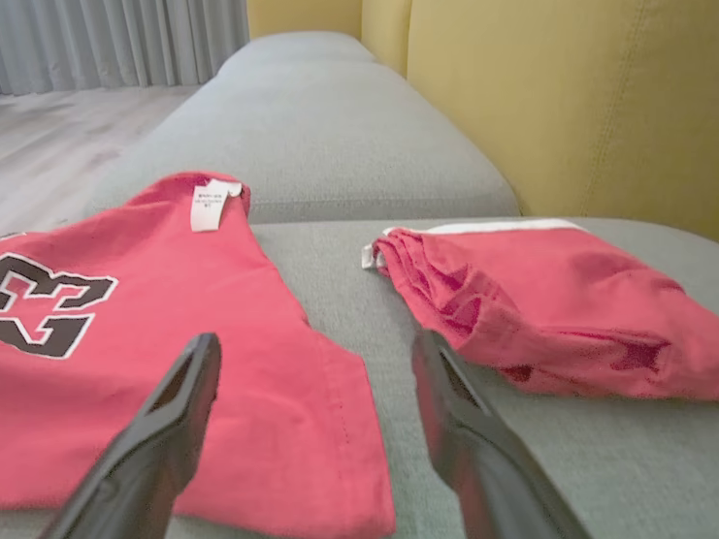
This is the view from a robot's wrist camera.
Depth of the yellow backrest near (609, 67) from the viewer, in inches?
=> about 19.9 inches
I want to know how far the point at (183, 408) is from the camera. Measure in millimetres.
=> about 81 millimetres
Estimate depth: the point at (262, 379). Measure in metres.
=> about 0.198 metres
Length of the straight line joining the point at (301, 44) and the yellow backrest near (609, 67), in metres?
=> about 1.626 metres
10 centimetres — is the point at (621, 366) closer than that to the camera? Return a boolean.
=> false
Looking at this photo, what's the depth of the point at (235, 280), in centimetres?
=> about 27.4 centimetres
